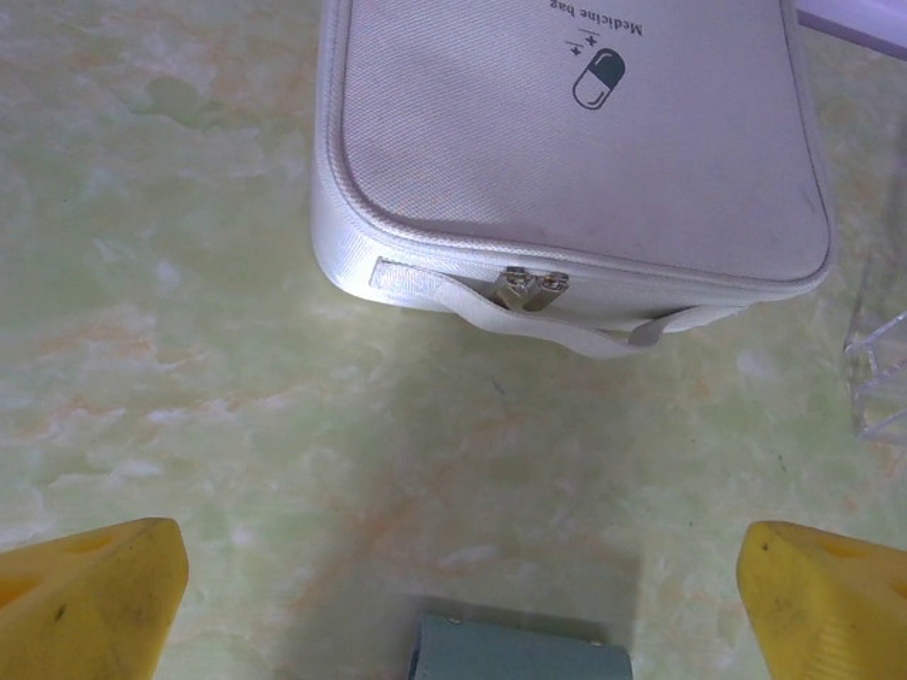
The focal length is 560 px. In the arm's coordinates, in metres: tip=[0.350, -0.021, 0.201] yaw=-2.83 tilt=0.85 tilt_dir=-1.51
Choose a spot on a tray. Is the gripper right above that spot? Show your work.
Tray: at (882, 369)
Going straight down, the gripper lands at: (353, 514)
Gap right in the image ≈ 0.360 m
Gap up in the image ≈ 0.101 m
Image right, in the arm's axes = (cos(yaw), sin(yaw)) = (cos(-2.83), sin(-2.83)) = (-0.952, -0.307)
Image up, in the arm's axes = (-sin(yaw), cos(yaw)) = (0.307, -0.952)
Move = gap right × image right + gap up × image up = 0.360 × (-0.952, -0.307) + 0.101 × (0.307, -0.952) = (-0.312, -0.207) m
New position = tip + move = (0.350, -0.021) + (-0.312, -0.207) = (0.038, -0.228) m
Length of the move = √((-0.312)² + (-0.207)²) = 0.374 m
Lined up (within 0.02 m)? 0.374 ≥ 0.02, so no
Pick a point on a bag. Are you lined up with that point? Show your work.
Bag: at (567, 155)
Going straight down, the gripper lands at: (353, 514)
Gap right in the image ≈ 0.076 m
Gap up in the image ≈ 0.153 m
Image right, in the arm's axes = (cos(yaw), sin(yaw)) = (cos(-2.83), sin(-2.83)) = (-0.952, -0.307)
Image up, in the arm's axes = (-sin(yaw), cos(yaw)) = (0.307, -0.952)
Move = gap right × image right + gap up × image up = 0.076 × (-0.952, -0.307) + 0.153 × (0.307, -0.952) = (-0.025, -0.169) m
New position = tip + move = (0.350, -0.021) + (-0.025, -0.169) = (0.325, -0.190) m
Length of the move = √((-0.025)² + (-0.169)²) = 0.171 m
Lined up (within 0.02 m)? 0.171 ≥ 0.02, so no
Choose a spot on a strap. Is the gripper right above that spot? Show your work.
Strap: at (567, 327)
Going straight down, the gripper lands at: (353, 514)
Gap right in the image ≈ 0.087 m
Gap up in the image ≈ 0.083 m
Image right, in the arm's axes = (cos(yaw), sin(yaw)) = (cos(-2.83), sin(-2.83)) = (-0.952, -0.307)
Image up, in the arm's axes = (-sin(yaw), cos(yaw)) = (0.307, -0.952)
Move = gap right × image right + gap up × image up = 0.087 × (-0.952, -0.307) + 0.083 × (0.307, -0.952) = (-0.057, -0.106) m
New position = tip + move = (0.350, -0.021) + (-0.057, -0.106) = (0.293, -0.127) m
Length of the move = √((-0.057)² + (-0.106)²) = 0.120 m
Lined up (within 0.02 m)? 0.120 ≥ 0.02, so no
